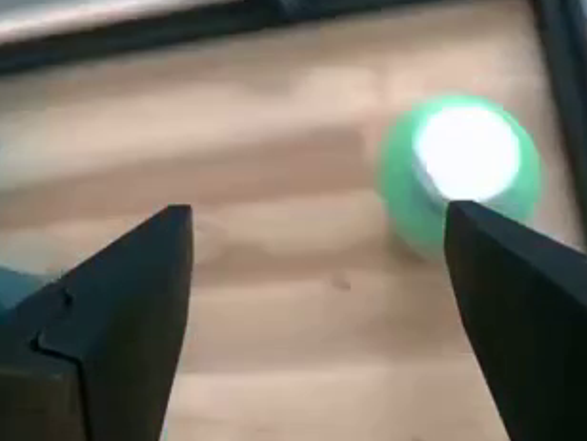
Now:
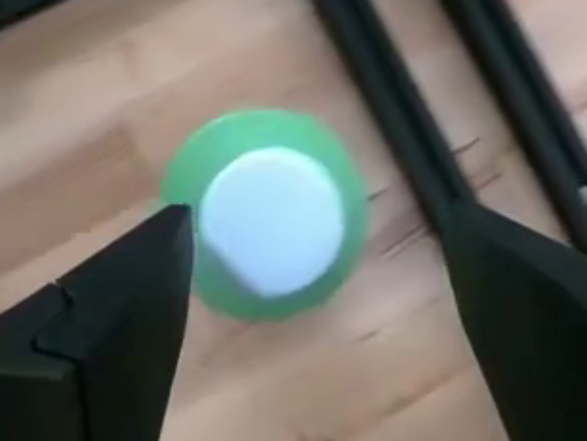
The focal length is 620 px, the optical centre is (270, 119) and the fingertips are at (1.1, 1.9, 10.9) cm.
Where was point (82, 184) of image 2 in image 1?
[317, 158]
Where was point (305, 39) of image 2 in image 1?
[532, 109]
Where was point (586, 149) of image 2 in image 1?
out of view
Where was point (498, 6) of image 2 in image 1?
out of view
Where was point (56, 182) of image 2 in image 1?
[299, 149]
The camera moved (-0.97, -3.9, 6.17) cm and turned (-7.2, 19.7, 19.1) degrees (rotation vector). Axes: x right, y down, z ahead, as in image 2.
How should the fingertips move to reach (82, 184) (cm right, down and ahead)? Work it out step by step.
Same point in image 1: (317, 158)
Lens distortion: small
With the camera's turn undone = (317, 158) rotated by (7.2, -19.7, -19.1) degrees = (101, 99)
Parallax in y = 99 - 184 = -85 px
Pixels from centre = 99 - 119 = -20 px
Depth = (focal length * move down - pixels from centre * move ahead) / parallax = (620 * (-3.9) - (-20) * 6.17) / (-85) = (-2418 - (-123.4)) / (-85) = -2294.6 / (-85) = 27.0 cm
Right of the camera = (x - centre x) * depth / focal length = (82 - 270) * 27.0 / 620 = -8.2 cm
Down from the camera = (y - centre y) * depth / focal length = (184 - 119) * 27.0 / 620 = 2.8 cm
Offset = (right, down, depth) - fingertips = (-8.2, 2.8, 27.0) - (1.1, 1.9, 10.9) = (-9.3, 0.9, 16.1) cm
Between the fingers? no
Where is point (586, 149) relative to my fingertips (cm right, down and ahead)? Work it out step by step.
Same point in image 1: out of view, so can't triangulate
Estimated depth ~ 28.0 cm
Right of the camera = (x - centre x) * depth / focal length = (586 - 270) * 28.0 / 620 = 14.3 cm
Down from the camera = (y - centre y) * depth / focal length = (149 - 119) * 28.0 / 620 = 1.4 cm
Offset = (right, down, depth) - fingertips = (14.3, 1.4, 28.0) - (1.1, 1.9, 10.9) = (13.2, -0.5, 17.1) cm
Between the fingers? no
